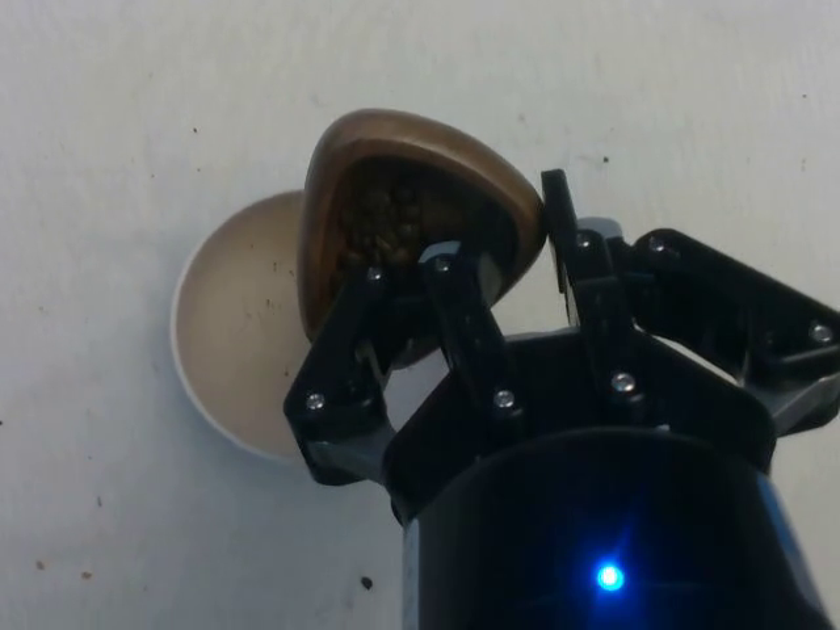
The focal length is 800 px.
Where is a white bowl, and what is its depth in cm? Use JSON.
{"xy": [240, 344], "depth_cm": 38.2}
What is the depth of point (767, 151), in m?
0.407
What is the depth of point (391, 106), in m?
0.386
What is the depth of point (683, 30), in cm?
39.5
